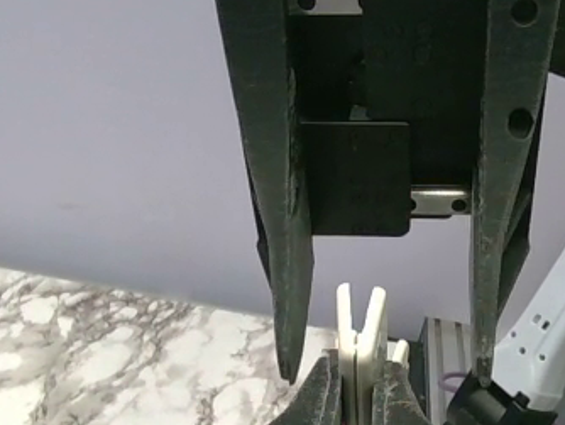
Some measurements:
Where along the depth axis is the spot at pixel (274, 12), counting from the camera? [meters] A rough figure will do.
0.21 metres
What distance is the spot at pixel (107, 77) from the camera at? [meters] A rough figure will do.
0.83 metres
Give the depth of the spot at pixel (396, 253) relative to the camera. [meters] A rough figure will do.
0.85 metres
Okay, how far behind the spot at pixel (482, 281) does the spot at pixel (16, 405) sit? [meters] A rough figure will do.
0.48 metres
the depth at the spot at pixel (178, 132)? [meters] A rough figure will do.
0.84 metres
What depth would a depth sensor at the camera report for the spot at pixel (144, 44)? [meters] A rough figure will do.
0.80 metres
